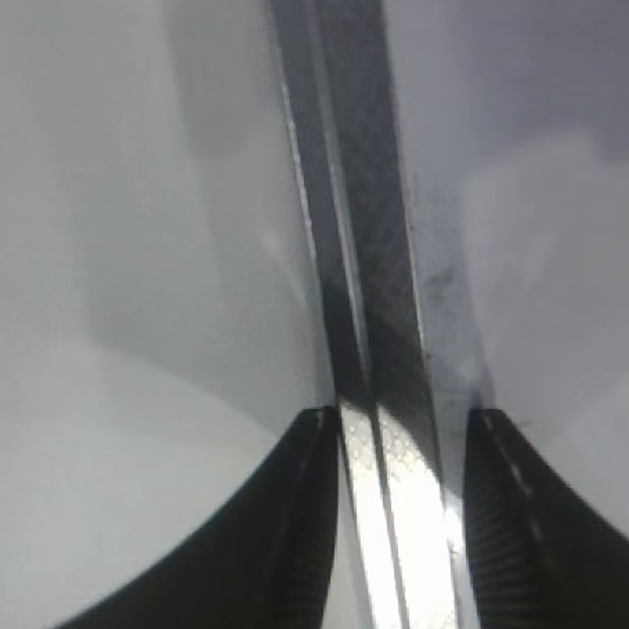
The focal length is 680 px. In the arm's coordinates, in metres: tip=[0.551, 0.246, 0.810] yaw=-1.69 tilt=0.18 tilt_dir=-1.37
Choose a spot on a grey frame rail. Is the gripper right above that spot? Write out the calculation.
Grey frame rail: at (385, 386)
Going straight down, the gripper lands at: (399, 445)
Error right in the image: about -0.002 m
Error up in the image: about 0.011 m
Image right, in the arm's axes = (cos(yaw), sin(yaw)) = (cos(-1.69), sin(-1.69)) = (-0.119, -0.993)
Image up, in the arm's axes = (-sin(yaw), cos(yaw)) = (0.993, -0.119)
Move = error right * image right + error up * image up = -0.002 * (-0.119, -0.993) + 0.011 * (0.993, -0.119) = (0.011, 0.001) m
New position = tip + move = (0.551, 0.246) + (0.011, 0.001) = (0.562, 0.247) m
Length of the move = sqrt(0.011^2 + 0.001^2) = 0.011 m
Lined up (within 0.02 m)? 0.011 < 0.02, so yes
